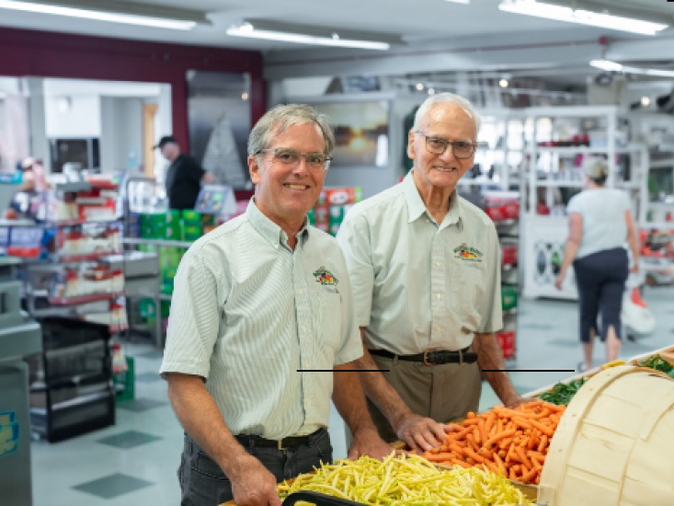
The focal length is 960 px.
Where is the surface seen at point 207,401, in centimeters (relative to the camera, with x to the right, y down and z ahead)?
(-33, 38, 246)

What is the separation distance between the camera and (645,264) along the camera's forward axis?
13.4 m

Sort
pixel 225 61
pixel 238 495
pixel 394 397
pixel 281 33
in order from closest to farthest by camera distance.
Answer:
pixel 238 495 < pixel 394 397 < pixel 281 33 < pixel 225 61

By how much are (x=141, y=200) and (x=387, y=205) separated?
8.08m

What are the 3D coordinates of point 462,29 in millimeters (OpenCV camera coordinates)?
(1404, -2503, 10786)

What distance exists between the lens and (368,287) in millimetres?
3433

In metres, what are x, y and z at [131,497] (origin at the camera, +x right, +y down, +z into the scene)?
(-1.16, 1.38, 5.45)

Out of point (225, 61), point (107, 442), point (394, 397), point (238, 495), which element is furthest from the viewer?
point (225, 61)

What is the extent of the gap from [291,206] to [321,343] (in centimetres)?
40

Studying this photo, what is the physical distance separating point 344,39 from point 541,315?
13.2 feet

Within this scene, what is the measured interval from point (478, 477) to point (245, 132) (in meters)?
11.3

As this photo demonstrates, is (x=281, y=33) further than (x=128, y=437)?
Yes

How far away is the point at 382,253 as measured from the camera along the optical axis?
136 inches

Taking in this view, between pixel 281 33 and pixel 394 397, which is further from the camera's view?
pixel 281 33

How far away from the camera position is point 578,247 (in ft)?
26.4

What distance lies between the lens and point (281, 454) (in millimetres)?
2634

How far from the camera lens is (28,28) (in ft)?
34.7

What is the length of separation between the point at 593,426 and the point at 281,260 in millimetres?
948

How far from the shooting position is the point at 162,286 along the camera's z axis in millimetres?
9773

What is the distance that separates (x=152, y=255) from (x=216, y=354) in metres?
6.58

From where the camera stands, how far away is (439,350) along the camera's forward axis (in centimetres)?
353

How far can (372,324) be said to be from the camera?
3.51 metres

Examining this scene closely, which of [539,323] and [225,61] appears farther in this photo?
[225,61]
